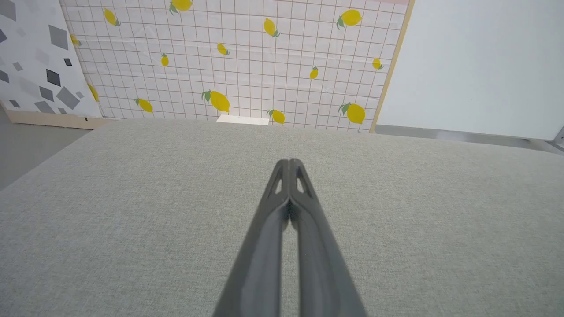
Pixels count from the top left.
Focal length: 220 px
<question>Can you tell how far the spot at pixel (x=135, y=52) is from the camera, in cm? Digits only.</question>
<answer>80.9</answer>
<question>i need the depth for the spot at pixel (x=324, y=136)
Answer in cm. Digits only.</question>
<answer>39.9</answer>
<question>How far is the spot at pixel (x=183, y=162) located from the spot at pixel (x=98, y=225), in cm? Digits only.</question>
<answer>12.0</answer>
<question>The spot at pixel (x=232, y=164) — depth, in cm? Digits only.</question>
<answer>30.4</answer>
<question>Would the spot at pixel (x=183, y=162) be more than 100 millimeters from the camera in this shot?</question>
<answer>Yes.</answer>
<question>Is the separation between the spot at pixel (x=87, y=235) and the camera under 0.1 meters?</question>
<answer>No.</answer>
